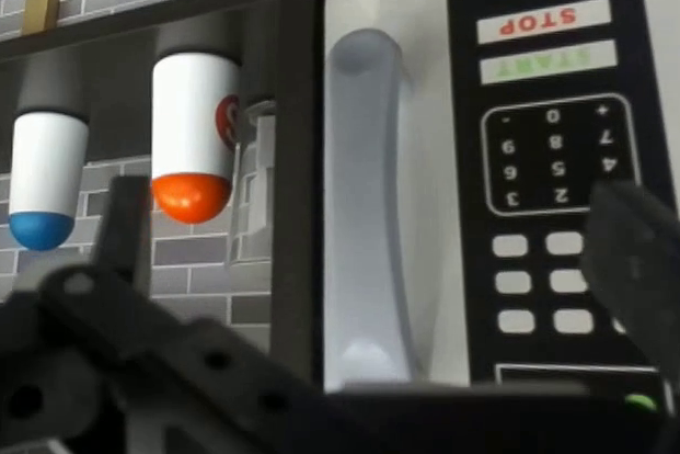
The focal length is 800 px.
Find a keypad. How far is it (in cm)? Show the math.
Location: (560, 146)
Endpoints: (552, 101), (565, 212)
Apparent size = sqrt((565 - 552)^2 + (212 - 101)^2) = 112 px
True size ≈ 2.8 cm
Depth = focal length * true size / apparent size = 800 * 2.8 / 112 = 20.0 cm
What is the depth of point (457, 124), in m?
0.214
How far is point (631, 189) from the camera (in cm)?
14.9
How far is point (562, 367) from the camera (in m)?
0.183
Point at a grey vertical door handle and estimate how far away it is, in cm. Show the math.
Location: (366, 294)
Endpoints: (325, 209), (397, 207)
Apparent size = sqrt((397 - 325)^2 + (209 - 207)^2) = 72 px
True size ≈ 1.8 cm
Depth = focal length * true size / apparent size = 800 * 1.8 / 72 = 20.0 cm
